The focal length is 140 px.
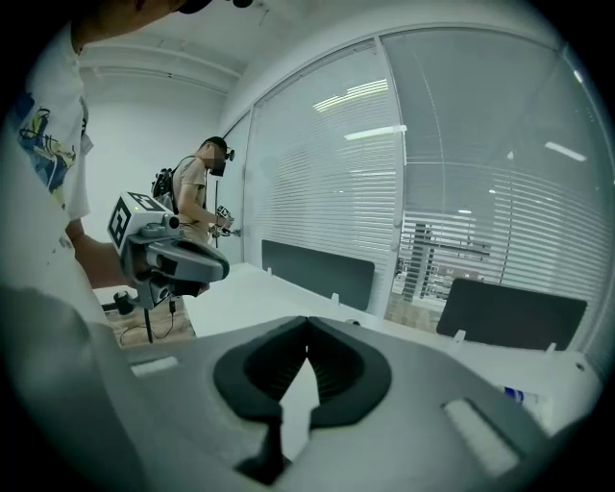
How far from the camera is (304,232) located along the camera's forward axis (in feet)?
2.701

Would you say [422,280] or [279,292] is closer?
[422,280]

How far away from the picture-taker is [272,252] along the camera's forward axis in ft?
3.218

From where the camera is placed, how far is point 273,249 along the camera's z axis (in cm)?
97.0

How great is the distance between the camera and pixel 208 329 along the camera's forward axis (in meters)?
0.440

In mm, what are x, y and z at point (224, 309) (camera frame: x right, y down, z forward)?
(-381, 297, 571)

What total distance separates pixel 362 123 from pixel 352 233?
540 mm

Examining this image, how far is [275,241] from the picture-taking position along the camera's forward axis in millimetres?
956

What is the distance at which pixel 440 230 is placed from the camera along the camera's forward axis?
42.7 cm

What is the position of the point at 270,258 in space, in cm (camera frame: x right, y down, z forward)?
(-26.8, 10.2, 100.0)

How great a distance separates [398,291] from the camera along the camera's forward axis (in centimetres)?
53.4

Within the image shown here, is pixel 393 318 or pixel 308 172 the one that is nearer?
pixel 393 318

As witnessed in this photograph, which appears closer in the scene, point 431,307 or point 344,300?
point 431,307

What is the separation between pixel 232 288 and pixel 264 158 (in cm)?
98.0

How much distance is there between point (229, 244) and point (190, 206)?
0.901m

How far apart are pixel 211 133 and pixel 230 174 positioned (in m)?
1.192

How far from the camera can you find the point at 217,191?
1.799m

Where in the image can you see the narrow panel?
[452,240]
